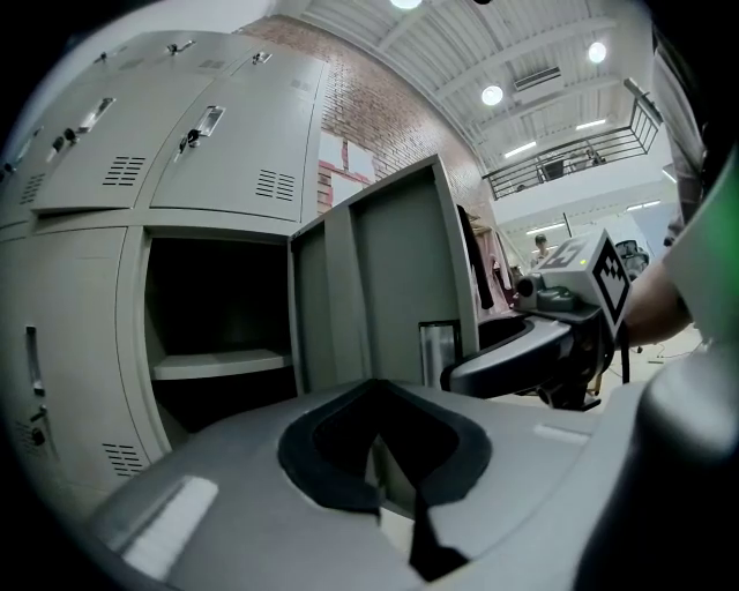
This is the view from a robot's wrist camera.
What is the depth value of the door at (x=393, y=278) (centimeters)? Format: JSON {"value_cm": 18}
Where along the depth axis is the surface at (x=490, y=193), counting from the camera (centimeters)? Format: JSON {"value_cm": 332}
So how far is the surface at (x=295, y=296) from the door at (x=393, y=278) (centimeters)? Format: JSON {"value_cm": 18}
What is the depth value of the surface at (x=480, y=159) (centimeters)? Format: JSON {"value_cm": 343}
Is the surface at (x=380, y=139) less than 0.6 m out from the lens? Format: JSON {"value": false}
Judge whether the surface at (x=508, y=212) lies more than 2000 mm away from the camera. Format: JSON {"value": true}
